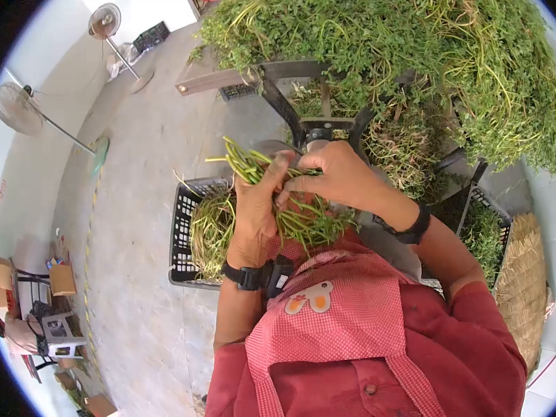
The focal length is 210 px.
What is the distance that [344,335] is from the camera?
7.61 inches

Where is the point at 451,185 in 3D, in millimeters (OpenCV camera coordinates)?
(1033, -144, 971)

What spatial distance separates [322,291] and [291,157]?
18.1cm

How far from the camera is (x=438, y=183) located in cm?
97.8

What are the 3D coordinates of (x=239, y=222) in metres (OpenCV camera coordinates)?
(-0.051, 0.019, 0.281)

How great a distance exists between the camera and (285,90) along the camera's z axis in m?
1.334

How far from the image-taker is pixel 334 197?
9.42 inches

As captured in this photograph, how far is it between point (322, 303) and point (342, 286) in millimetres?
45

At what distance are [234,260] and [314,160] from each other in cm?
17.2

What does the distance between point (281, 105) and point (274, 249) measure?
44.9 cm

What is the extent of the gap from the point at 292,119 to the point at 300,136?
0.280 feet

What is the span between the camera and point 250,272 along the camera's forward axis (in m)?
0.290

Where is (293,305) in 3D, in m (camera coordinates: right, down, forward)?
(0.018, 0.122, 0.249)

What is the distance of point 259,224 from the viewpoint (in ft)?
0.904

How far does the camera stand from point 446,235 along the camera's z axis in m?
0.219

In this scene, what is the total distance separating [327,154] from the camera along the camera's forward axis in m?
0.236

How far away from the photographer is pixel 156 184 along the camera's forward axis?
1.331 metres

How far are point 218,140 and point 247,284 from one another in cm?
121.3
